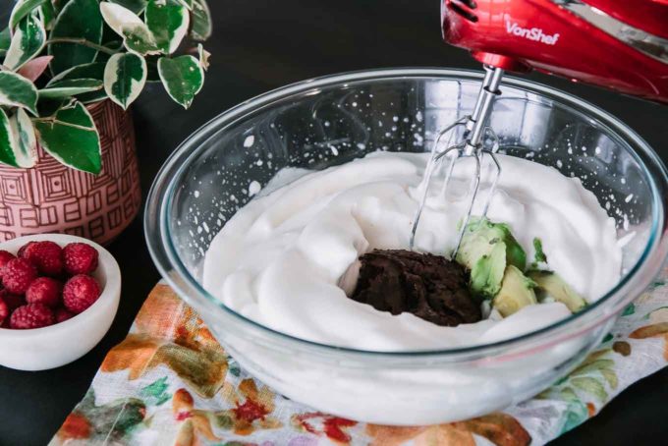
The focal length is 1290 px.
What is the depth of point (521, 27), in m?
0.620
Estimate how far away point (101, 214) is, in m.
0.778
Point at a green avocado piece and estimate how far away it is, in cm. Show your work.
Location: (488, 254)
Opposite edges: (488, 220), (488, 298)
Apparent span = 298 - 220 = 78 px
True span ≈ 4.2 cm
Depth = focal length * true span / apparent span = 1290 * 4.2 / 78 = 69.5 cm
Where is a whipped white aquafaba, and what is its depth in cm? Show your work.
Location: (377, 211)
Opposite edges: (206, 264), (613, 229)
Apparent span = sqrt((613 - 206)^2 + (264 - 229)^2) = 409 px
True span ≈ 22.8 cm
Depth = focal length * true span / apparent span = 1290 * 22.8 / 409 = 71.9 cm
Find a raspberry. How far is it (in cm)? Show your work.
Location: (31, 316)
Opposite edges: (10, 319), (52, 314)
Apparent span = sqrt((52 - 10)^2 + (319 - 314)^2) = 42 px
True span ≈ 2.3 cm
Depth = focal length * true span / apparent span = 1290 * 2.3 / 42 = 70.6 cm
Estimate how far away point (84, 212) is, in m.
0.770
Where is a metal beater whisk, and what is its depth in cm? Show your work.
Location: (467, 150)
Opposite edges: (412, 249), (496, 68)
Apparent span = sqrt((496 - 412)^2 + (249 - 68)^2) = 200 px
True span ≈ 10.5 cm
Depth = focal length * true span / apparent span = 1290 * 10.5 / 200 = 67.7 cm
